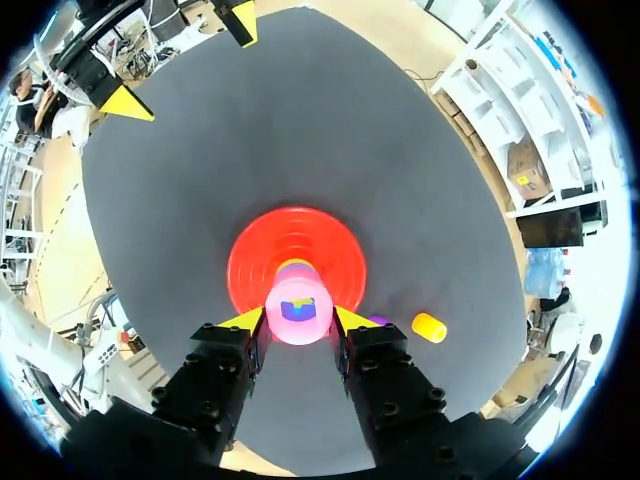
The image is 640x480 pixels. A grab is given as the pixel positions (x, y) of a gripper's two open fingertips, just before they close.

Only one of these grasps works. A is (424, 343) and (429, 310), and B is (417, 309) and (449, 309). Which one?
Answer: A

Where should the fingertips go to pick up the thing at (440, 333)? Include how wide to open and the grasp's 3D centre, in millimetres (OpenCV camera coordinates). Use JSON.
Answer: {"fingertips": [[418, 341], [437, 312]], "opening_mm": 50, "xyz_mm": [172, 134, 244]}

